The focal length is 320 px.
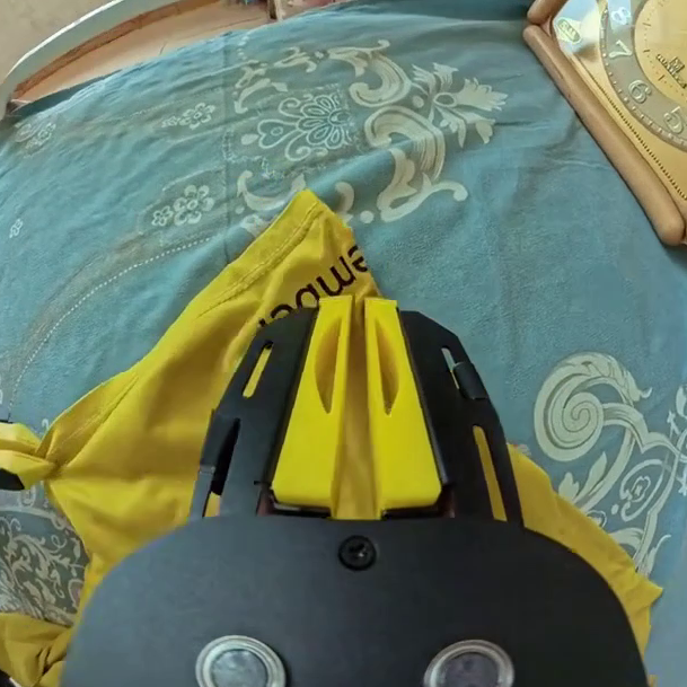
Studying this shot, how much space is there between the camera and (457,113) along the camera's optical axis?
0.781 feet

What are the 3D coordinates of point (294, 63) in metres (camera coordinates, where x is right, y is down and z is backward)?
(-0.058, -0.300, -0.258)

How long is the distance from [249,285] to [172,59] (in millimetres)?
372

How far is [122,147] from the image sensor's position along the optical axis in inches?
9.63

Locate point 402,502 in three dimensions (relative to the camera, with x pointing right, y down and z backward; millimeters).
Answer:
(12, 34, -62)

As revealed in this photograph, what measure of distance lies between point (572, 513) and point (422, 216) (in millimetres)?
243

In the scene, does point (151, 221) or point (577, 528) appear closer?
point (577, 528)

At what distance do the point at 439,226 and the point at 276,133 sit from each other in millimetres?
165

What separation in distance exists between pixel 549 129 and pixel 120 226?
0.426 m

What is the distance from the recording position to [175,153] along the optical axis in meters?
0.239

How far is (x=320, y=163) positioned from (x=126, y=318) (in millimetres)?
196

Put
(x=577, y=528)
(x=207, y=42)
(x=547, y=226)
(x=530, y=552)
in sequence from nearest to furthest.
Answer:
(x=530, y=552) → (x=577, y=528) → (x=547, y=226) → (x=207, y=42)

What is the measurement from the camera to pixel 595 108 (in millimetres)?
220

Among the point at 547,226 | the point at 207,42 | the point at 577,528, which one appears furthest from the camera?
the point at 207,42

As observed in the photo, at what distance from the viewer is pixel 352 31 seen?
0.266 m

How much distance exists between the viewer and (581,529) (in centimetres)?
16.5

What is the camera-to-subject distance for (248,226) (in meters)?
0.220

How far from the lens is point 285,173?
229 mm

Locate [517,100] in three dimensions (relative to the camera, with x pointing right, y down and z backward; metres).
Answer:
(0.183, -0.254, -0.240)

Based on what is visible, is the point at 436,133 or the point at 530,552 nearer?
the point at 530,552

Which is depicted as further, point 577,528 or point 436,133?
point 436,133

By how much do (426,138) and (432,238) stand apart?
10.2 centimetres

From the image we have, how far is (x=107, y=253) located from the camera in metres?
0.222
